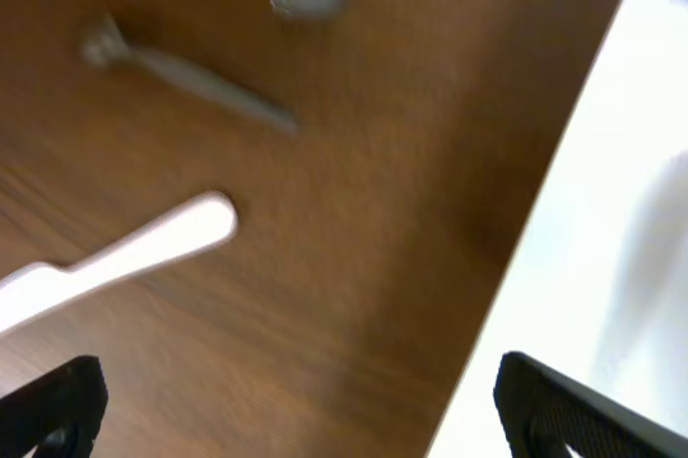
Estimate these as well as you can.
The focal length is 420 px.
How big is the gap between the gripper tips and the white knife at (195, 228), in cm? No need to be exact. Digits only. 14
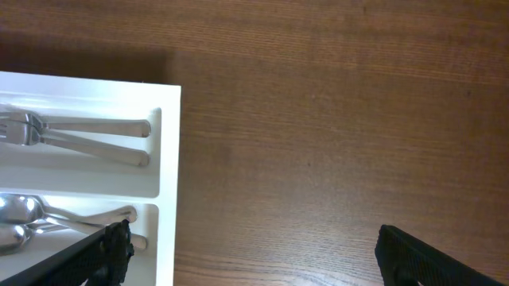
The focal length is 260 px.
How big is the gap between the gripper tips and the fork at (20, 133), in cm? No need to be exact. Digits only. 34
